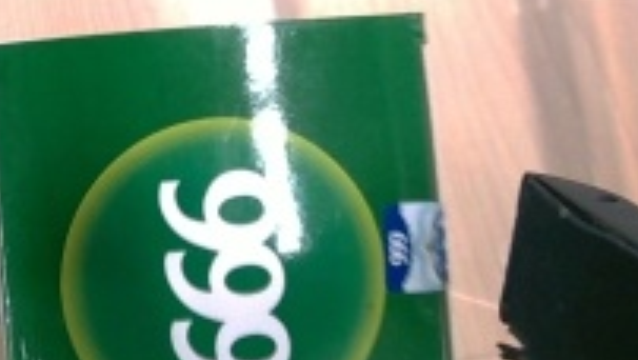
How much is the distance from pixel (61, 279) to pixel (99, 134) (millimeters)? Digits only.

25

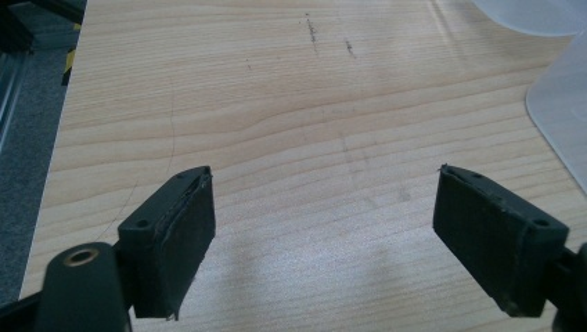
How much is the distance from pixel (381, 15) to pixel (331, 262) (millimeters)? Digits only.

174

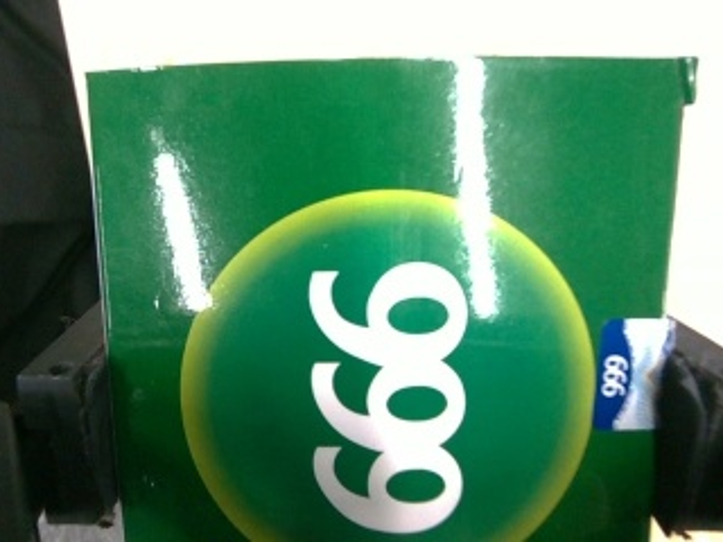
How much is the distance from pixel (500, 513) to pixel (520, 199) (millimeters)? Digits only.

46

